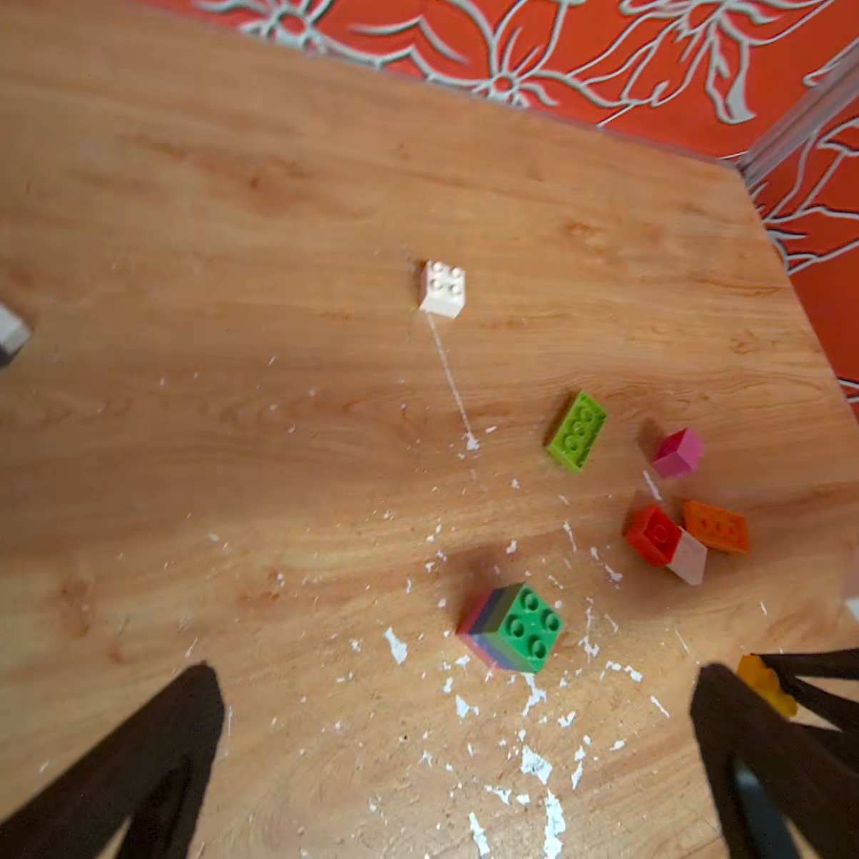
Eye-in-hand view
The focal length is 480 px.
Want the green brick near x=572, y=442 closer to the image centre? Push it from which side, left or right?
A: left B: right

B

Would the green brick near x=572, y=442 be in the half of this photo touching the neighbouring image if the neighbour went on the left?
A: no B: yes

A

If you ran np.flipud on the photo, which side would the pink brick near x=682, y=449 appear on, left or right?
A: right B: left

A

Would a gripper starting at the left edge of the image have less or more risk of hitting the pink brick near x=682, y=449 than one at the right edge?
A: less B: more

A

